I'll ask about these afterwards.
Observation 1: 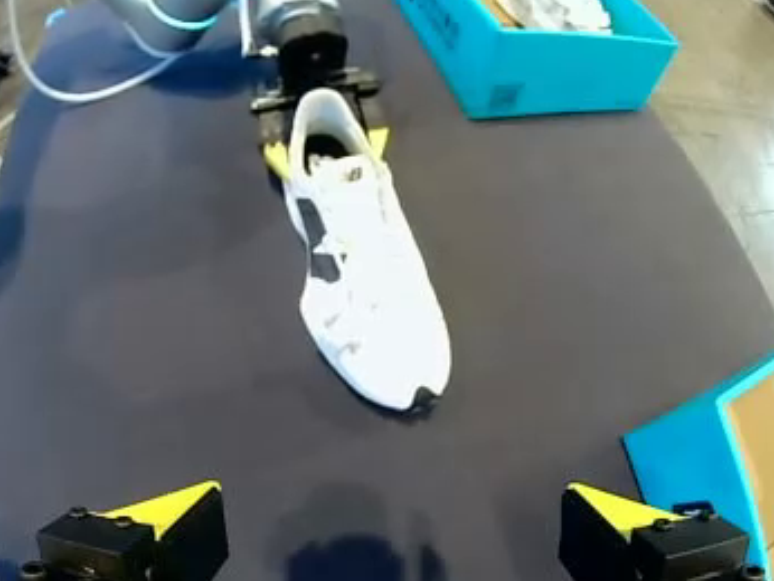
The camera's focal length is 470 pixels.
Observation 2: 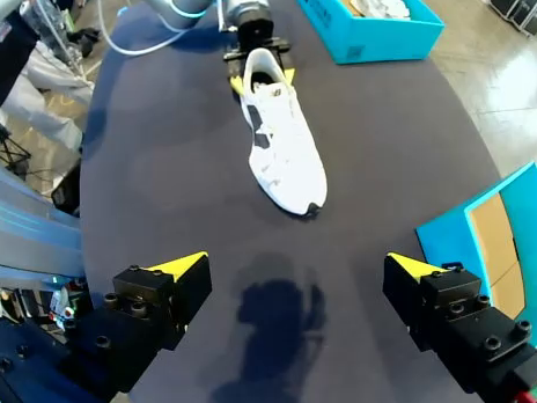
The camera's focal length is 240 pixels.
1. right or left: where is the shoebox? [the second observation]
right
